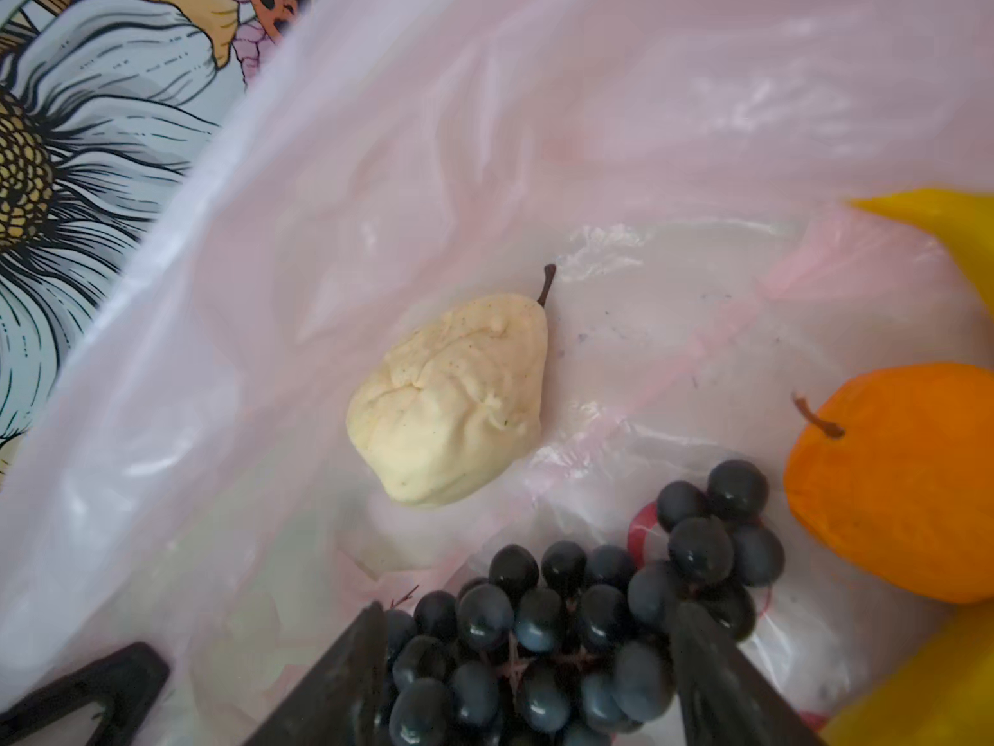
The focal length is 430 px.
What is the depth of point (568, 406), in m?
0.185
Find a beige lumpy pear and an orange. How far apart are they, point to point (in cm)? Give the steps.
Beige lumpy pear: at (453, 402), depth ≈ 14.6 cm
Orange: at (933, 483), depth ≈ 9.7 cm
Offset in the image plane ≈ 11.8 cm
Depth offset = 14.6 − 9.7 = 4.9 cm
Straight-line distance = √(offset in the image plane² + depth offset²) = √(11.8² + 4.9²) = 12.8 cm
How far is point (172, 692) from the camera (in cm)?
13.7
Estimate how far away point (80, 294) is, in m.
0.329
